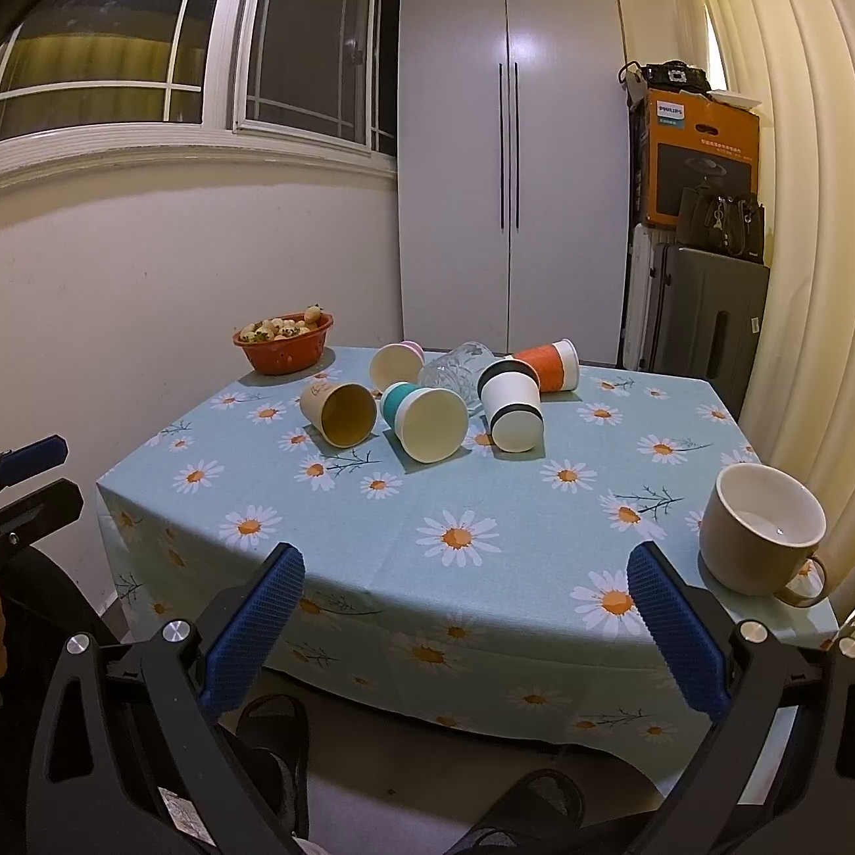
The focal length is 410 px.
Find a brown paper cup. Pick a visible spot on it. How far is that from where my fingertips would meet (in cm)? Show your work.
Where the fingertips would meet: pixel (466, 548), depth ≈ 12.9 cm
Brown paper cup: pixel (341, 411), depth ≈ 44.1 cm
Forward = object depth - fingertip depth = 44.1 - 12.9 = 31.2 cm
Right of the fingertips ≈ -13.8 cm
Down from the fingertips ≈ -6.6 cm
Straight-line distance = sqrt(forward^2 + right^2 + down^2) = sqrt(31.2^2 + (-13.8)^2 + (-6.6)^2) = 34.7 cm
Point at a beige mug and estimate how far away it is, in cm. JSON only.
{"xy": [736, 533], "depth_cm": 21.9}
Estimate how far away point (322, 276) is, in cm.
124.5
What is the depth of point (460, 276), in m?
1.705
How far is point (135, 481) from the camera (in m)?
0.369
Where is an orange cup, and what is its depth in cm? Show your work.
Pixel: (557, 363)
Edges: (543, 345), (555, 391)
Apparent size = sqrt((555 - 543)^2 + (391 - 345)^2) = 48 px
Real size ≈ 6.4 cm
Distance = focal length * real size / apparent size = 410 * 6.4 / 48 = 54.7 cm
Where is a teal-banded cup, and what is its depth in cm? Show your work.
Pixel: (429, 419)
Edges: (416, 459), (428, 388)
Apparent size = sqrt((428 - 416)^2 + (459 - 388)^2) = 72 px
Real size ≈ 7.2 cm
Distance = focal length * real size / apparent size = 410 * 7.2 / 72 = 41.0 cm
